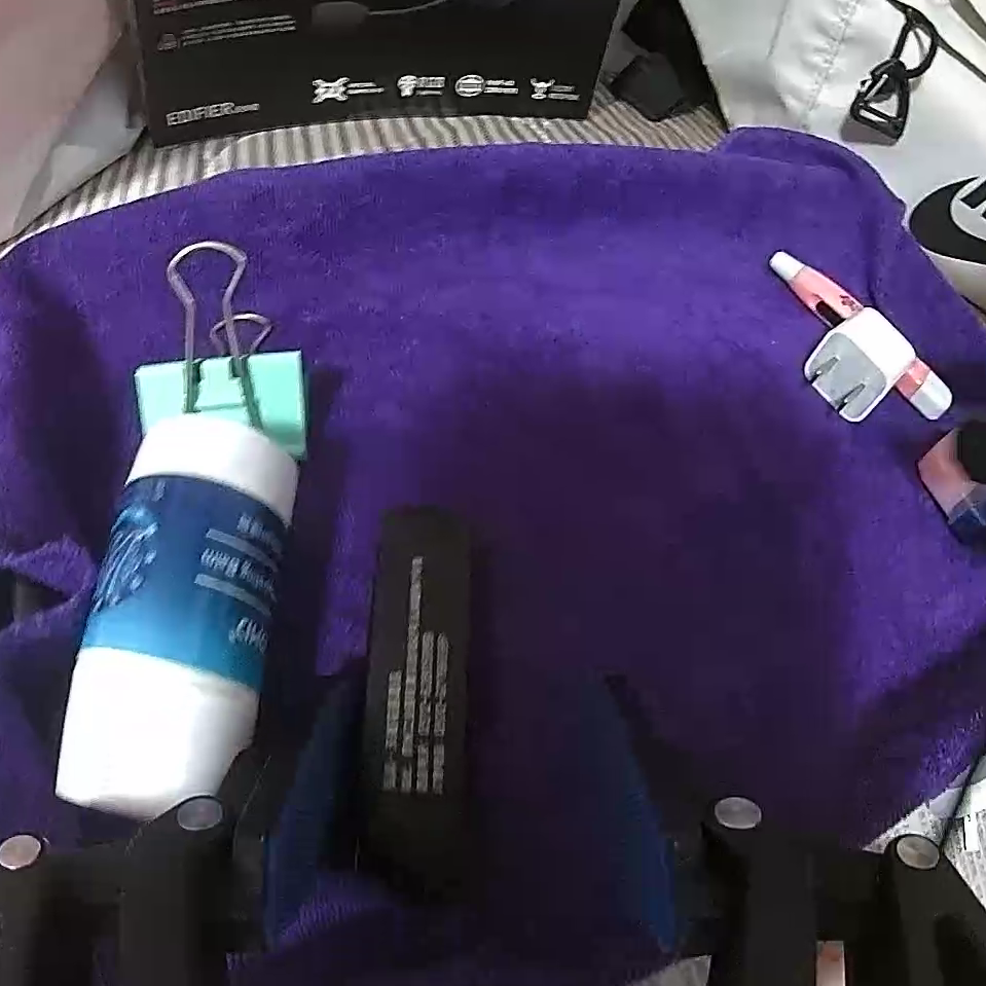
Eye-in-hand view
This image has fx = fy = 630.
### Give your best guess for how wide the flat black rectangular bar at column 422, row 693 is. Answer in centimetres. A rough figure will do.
2 cm.

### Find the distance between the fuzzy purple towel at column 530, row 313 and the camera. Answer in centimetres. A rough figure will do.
18 cm.

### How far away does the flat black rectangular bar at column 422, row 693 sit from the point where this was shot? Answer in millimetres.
119 mm.

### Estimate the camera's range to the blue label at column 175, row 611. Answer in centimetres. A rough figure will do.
10 cm.

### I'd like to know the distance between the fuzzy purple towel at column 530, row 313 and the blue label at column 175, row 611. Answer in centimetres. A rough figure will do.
14 cm.

